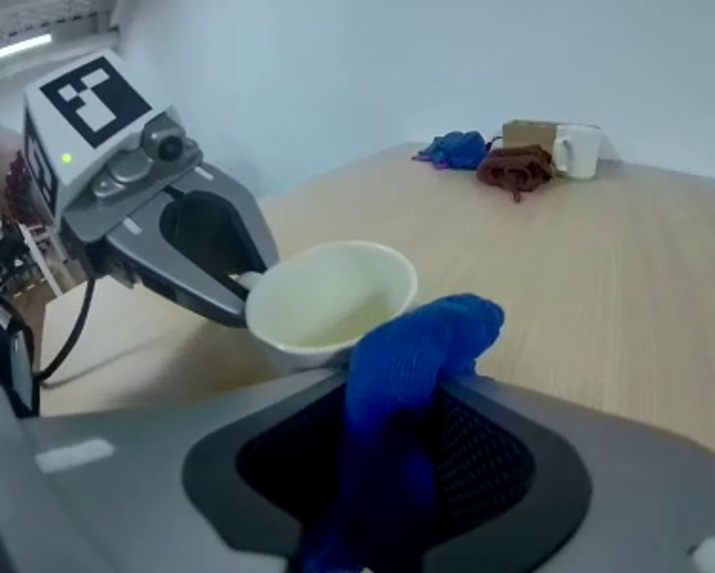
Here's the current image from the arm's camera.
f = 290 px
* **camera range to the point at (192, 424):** 3 inches.
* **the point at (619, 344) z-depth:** 7 inches.
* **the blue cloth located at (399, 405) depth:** 4 inches.
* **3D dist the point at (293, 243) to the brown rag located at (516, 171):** 15 inches.
